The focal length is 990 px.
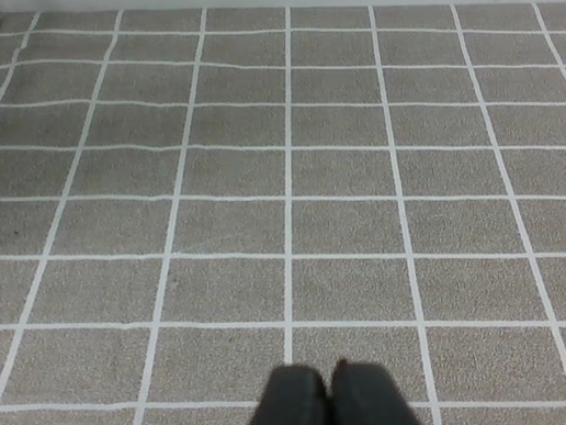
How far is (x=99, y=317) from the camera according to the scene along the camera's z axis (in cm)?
36.4

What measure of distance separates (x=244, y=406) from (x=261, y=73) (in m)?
0.229

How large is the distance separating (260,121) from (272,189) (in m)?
0.058

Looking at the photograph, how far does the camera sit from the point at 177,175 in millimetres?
439

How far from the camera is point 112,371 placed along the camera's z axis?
34.2 centimetres

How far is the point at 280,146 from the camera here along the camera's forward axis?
45.7 cm

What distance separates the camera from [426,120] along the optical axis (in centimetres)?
47.5

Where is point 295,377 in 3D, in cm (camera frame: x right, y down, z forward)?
(0.1, 1.8, 11.1)

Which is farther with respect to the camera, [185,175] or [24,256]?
[185,175]

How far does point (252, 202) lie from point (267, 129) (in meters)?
0.060

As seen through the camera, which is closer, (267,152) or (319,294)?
(319,294)

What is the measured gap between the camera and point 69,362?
0.346m

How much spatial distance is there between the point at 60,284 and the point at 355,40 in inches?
9.39

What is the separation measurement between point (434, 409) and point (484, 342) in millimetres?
38

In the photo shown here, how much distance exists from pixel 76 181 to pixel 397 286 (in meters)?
0.151

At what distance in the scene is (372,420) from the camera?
0.099 meters

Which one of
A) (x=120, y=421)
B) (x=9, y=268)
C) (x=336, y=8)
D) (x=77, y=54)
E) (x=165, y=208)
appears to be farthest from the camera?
(x=336, y=8)

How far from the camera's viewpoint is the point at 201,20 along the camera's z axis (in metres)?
0.563

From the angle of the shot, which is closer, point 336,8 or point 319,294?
point 319,294

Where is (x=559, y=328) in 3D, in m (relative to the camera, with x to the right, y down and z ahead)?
(0.099, 0.042, 0.358)

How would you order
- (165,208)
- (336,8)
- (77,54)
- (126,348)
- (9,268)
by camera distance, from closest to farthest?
(126,348)
(9,268)
(165,208)
(77,54)
(336,8)

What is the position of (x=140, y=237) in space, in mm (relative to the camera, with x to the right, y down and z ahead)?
(-57, 10, 402)

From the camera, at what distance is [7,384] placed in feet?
1.106
